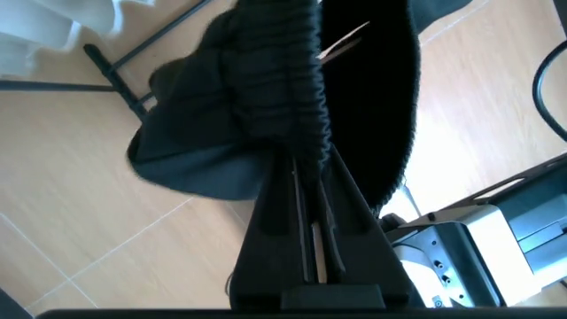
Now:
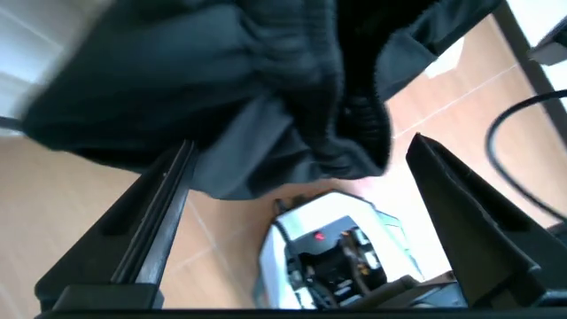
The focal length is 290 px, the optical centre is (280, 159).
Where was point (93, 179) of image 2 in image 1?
[83, 129]
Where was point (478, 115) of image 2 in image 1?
[486, 33]
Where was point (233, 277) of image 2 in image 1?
[235, 214]
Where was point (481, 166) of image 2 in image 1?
[483, 90]
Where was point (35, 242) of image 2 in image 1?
[41, 193]
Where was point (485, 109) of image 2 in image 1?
[495, 25]
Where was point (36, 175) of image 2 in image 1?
[25, 129]
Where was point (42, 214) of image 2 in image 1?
[41, 167]
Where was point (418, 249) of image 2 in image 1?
[413, 178]
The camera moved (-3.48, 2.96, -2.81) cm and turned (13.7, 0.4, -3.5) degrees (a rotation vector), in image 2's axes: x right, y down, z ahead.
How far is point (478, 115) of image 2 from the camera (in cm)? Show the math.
Same point in image 1: (486, 33)
Lens distortion: small
With the camera's turn undone = (486, 33) rotated by (-13.7, -0.4, 3.5) degrees = (475, 121)
Parallax in y = 121 - 115 = 6 px, too small to triangulate
Depth ≈ 136.5 cm
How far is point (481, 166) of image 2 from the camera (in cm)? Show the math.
Same point in image 1: (483, 90)
Lens distortion: small
With the camera's turn undone = (483, 90) rotated by (-13.7, -0.4, 3.5) degrees = (477, 173)
Parallax in y = 173 - 166 = 7 px, too small to triangulate
Depth ≈ 134.5 cm
